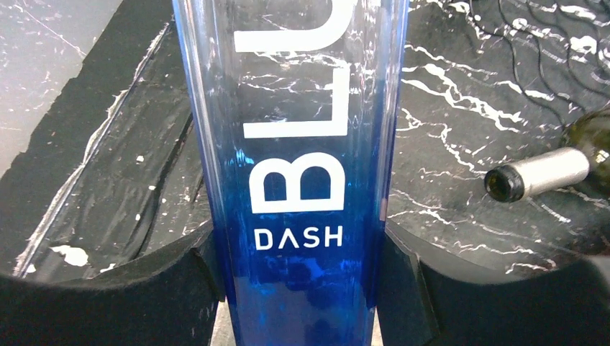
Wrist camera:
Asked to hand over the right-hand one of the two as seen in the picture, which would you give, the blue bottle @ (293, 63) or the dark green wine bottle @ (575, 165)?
the dark green wine bottle
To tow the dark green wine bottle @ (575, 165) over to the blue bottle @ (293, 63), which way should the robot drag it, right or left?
left
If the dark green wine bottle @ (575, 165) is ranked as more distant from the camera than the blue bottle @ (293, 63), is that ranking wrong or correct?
correct
